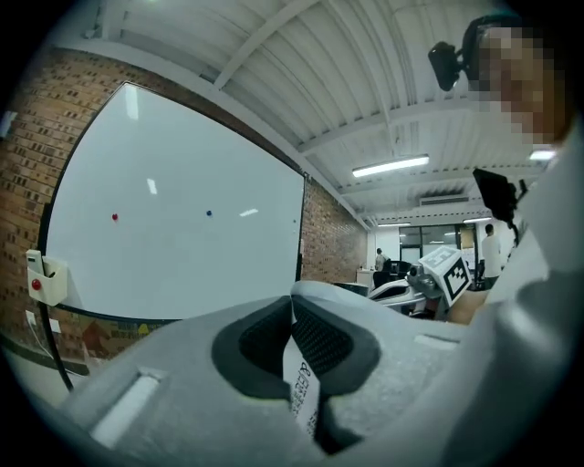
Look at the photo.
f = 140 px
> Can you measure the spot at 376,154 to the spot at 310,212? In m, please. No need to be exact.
It's about 1.6m.
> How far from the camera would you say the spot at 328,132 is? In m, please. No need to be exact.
The camera is 1.7m from the spot at 328,132.
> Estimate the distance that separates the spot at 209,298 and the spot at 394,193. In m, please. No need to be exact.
About 4.3m.
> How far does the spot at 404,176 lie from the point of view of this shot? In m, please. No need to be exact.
2.4m from the camera.
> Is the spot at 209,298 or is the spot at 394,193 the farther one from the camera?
The spot at 394,193.
